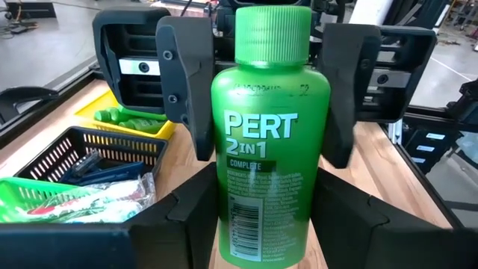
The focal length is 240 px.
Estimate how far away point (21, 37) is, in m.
3.093
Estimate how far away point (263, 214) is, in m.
0.085
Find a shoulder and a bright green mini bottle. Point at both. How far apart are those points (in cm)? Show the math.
Shoulder: pixel (230, 79), depth ≈ 7.8 cm
Bright green mini bottle: pixel (270, 149), depth ≈ 7.8 cm
Offset across the image ≈ 2.6 cm
Depth offset = 7.8 - 7.8 = 0.0 cm
Distance = sqrt(offset across the image^2 + depth offset^2) = sqrt(2.6^2 + 0.0^2) = 2.6 cm
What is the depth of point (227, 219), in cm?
9.2
